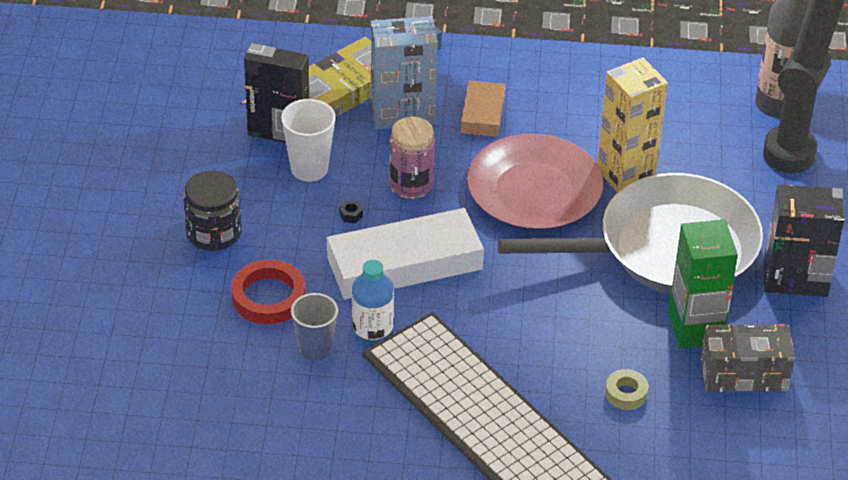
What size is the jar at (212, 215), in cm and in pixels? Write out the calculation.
Real size ≈ 11.9 cm
Opposite edges: (209, 171), (215, 250)
Apparent size = sqrt((215 - 209)^2 + (250 - 171)^2) = 79 px
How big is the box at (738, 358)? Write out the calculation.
Real size ≈ 13.2 cm
Opposite edges: (701, 358), (794, 358)
Apparent size = 794 - 701 = 93 px
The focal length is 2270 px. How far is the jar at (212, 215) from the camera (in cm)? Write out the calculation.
Depth = focal length * real size / apparent size = 2270 * 11.9 / 79 = 341.9 cm
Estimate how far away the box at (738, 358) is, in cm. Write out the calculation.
Depth = focal length * real size / apparent size = 2270 * 13.2 / 93 = 322.2 cm
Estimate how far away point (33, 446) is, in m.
3.15
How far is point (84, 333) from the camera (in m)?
3.30
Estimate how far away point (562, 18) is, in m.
5.29
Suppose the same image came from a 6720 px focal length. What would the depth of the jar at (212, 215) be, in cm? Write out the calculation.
Depth = focal length * real size / apparent size = 6720 * 11.9 / 79 = 1012.3 cm
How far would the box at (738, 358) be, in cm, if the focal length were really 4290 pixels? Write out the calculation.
Depth = focal length * real size / apparent size = 4290 * 13.2 / 93 = 608.9 cm
